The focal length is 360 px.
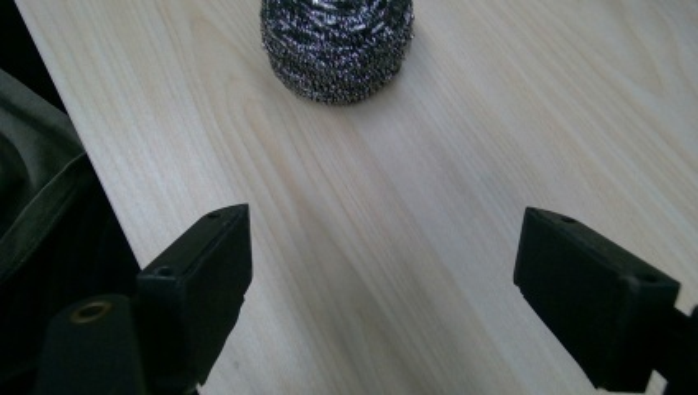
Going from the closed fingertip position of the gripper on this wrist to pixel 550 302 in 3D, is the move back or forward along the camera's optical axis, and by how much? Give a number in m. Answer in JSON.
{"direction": "back", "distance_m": 0.030}

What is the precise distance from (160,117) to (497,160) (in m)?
0.15

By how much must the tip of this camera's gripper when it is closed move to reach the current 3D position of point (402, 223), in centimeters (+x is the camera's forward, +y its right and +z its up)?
(3.8, 1.4, -0.4)

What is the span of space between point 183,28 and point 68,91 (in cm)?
5.8

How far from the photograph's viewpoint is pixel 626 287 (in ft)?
0.20

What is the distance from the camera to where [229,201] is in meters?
0.15

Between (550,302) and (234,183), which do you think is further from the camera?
(234,183)

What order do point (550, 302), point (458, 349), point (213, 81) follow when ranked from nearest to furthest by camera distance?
point (550, 302) → point (458, 349) → point (213, 81)

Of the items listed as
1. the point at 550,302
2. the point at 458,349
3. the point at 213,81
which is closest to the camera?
the point at 550,302

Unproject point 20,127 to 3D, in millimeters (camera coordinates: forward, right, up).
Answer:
(255, -235, 50)

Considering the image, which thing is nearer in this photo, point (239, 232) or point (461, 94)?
point (239, 232)

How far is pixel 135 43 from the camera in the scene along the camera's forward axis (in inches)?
6.48

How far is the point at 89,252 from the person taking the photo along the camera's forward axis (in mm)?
244

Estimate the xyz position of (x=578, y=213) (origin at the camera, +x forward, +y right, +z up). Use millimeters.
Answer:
(152, 99, -7)

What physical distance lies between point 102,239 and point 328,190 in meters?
0.19

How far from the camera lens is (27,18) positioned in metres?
0.17

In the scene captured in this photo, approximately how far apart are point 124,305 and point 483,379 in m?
0.13

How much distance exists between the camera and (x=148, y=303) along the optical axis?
6.3 cm

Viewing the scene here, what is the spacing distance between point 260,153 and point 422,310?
0.308 feet

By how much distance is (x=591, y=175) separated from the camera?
15.6 centimetres

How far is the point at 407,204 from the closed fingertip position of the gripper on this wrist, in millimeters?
43

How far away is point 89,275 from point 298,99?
196 millimetres

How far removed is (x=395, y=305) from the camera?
0.14 m

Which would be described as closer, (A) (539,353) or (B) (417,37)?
(A) (539,353)

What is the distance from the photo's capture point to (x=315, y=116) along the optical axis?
15.9 cm

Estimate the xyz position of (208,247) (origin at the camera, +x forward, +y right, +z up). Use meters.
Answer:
(0.074, -0.029, -0.010)

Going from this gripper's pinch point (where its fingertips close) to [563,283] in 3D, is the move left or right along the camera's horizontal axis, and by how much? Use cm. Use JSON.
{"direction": "right", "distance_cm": 3.8}
